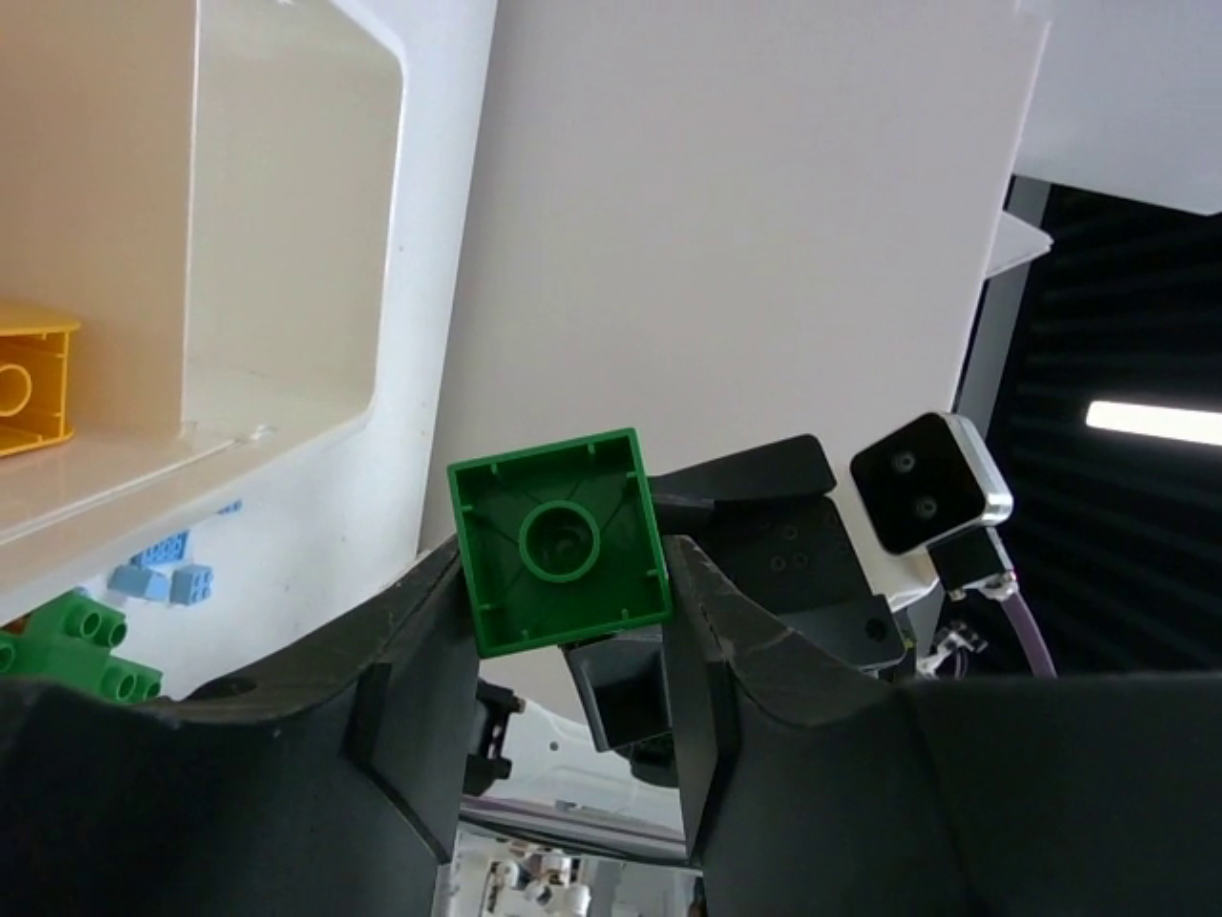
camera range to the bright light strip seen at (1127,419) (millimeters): 2876
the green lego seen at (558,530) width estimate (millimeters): 33
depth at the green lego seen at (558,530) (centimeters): 13.2
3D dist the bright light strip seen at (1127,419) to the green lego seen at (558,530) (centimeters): 340.5
